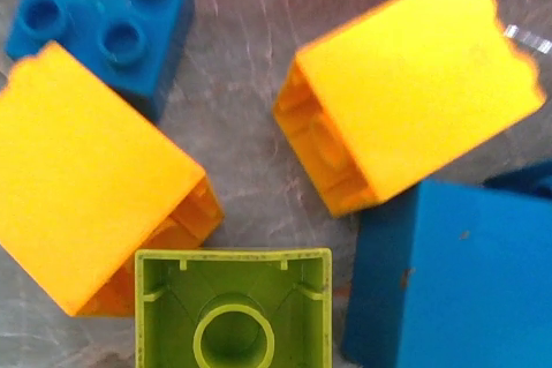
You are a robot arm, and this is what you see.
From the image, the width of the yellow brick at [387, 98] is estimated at thirty-two millimetres.
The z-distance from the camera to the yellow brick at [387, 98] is eighty-three millimetres.
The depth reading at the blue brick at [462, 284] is eighty-two millimetres.
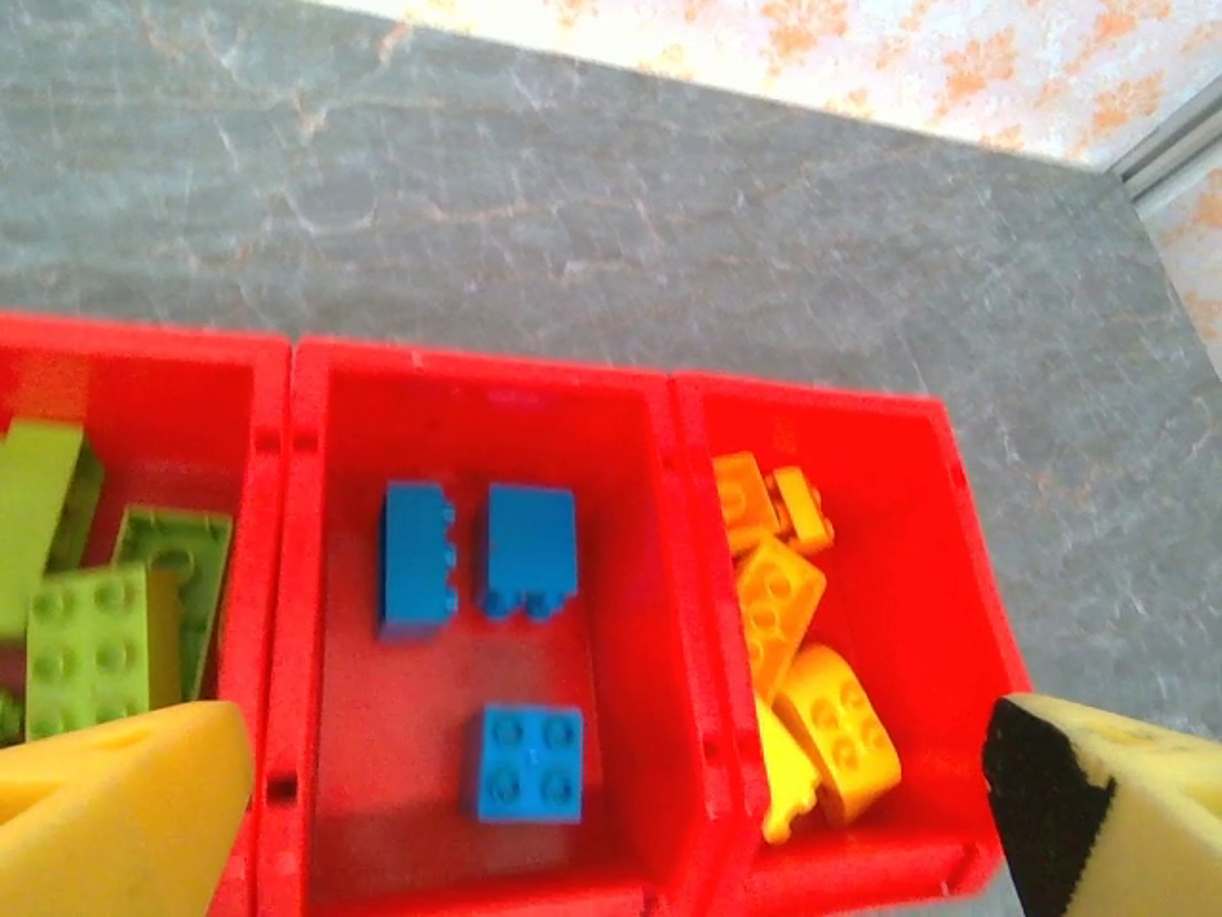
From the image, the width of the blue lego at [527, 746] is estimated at thirty-three millimetres.
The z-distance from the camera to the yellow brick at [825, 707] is two hundred ninety-one millimetres.
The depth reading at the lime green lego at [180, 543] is two hundred forty millimetres.
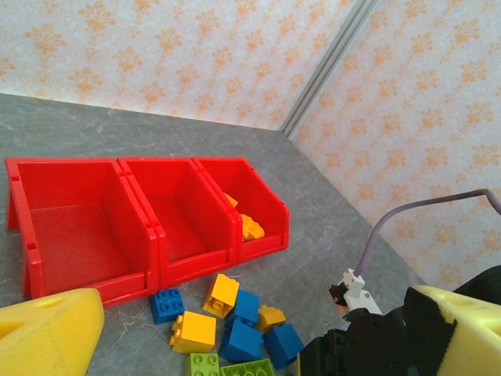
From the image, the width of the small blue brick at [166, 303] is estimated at thirty-five millimetres.
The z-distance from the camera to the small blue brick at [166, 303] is three hundred fifty-two millimetres.
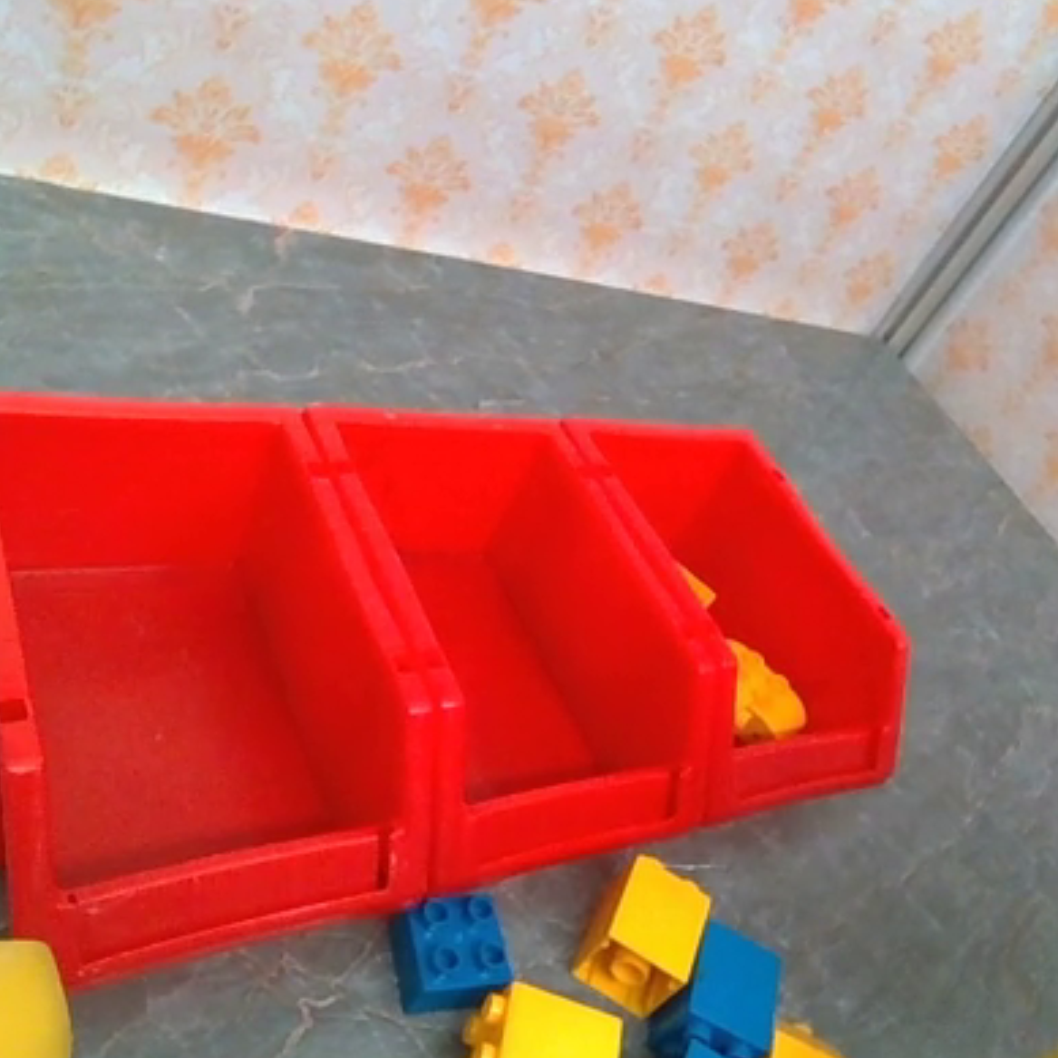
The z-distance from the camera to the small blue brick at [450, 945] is three hundred forty-six millimetres.
